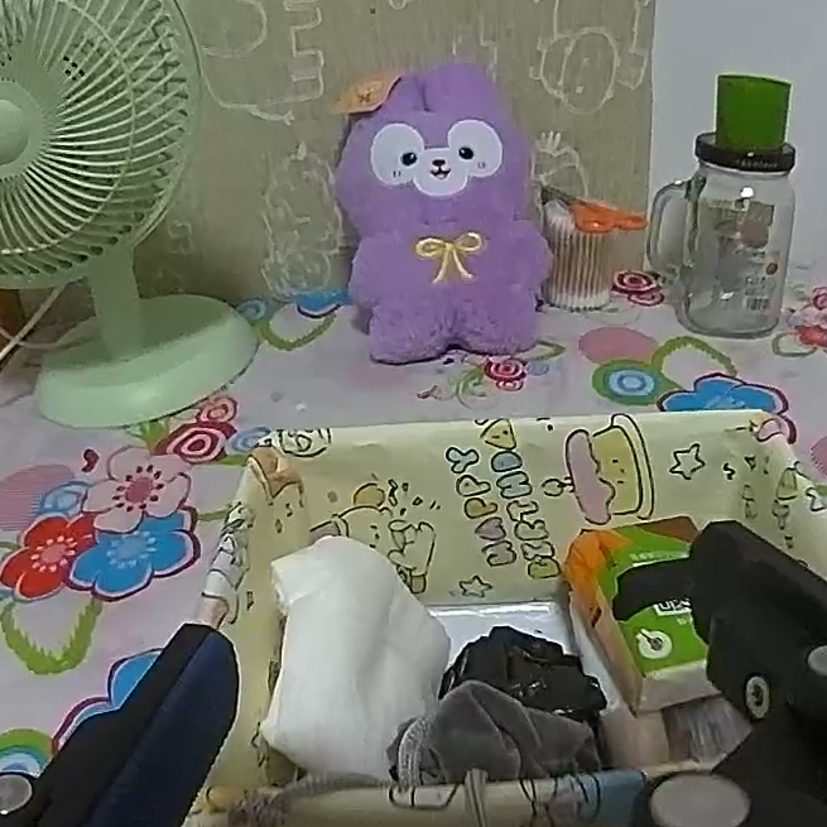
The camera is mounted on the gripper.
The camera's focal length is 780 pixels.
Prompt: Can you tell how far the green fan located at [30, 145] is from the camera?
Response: about 32 centimeters

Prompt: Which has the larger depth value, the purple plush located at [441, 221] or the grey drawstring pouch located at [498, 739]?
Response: the purple plush

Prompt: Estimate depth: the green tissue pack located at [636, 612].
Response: about 25 centimeters

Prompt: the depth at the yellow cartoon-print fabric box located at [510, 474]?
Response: about 29 centimeters

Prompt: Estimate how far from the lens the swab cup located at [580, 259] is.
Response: about 57 centimeters

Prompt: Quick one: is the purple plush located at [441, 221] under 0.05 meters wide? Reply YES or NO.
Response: NO

